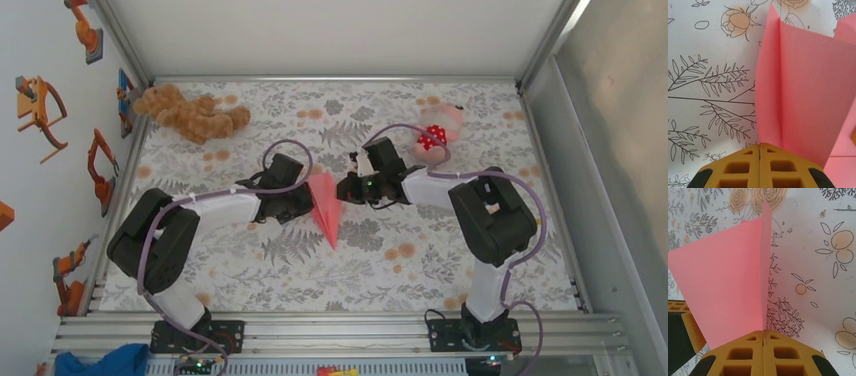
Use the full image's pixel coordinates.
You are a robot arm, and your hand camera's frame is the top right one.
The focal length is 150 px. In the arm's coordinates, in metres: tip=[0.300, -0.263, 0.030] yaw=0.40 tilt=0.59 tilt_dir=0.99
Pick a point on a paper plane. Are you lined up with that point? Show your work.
Paper plane: pixel (817, 90)
Where the gripper would land: (746, 139)
Error right in the picture ≈ 0.017 m
Error up in the picture ≈ 0.038 m
Picture right, in the arm's axes = (cos(yaw), sin(yaw)) = (cos(0.40), sin(0.40)) = (0.921, 0.389)
Picture up, in the arm's axes = (-sin(yaw), cos(yaw)) = (-0.389, 0.921)
Move = error right × picture right + error up × picture up = 0.017 × (0.921, 0.389) + 0.038 × (-0.389, 0.921) = (0.001, 0.042) m
New position = tip + move = (0.300, -0.263) + (0.001, 0.042) = (0.301, -0.221) m
Length of the move = √(0.001² + 0.042²) = 0.042 m
Lined up (within 0.02 m)? 0.042 ≥ 0.02, so no
